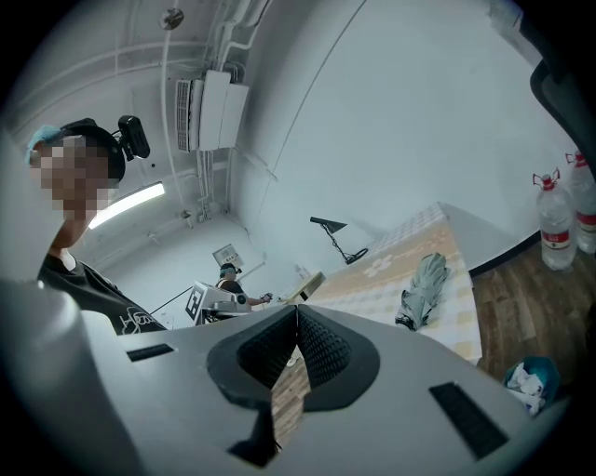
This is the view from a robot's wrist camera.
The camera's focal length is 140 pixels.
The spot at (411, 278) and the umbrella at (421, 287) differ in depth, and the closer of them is the umbrella at (421, 287).
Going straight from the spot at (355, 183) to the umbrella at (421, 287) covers 40.8 in.
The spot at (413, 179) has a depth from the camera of 30.6 in.
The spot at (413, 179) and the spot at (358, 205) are 19.4 in apart.
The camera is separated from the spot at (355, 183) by 43.4 in.
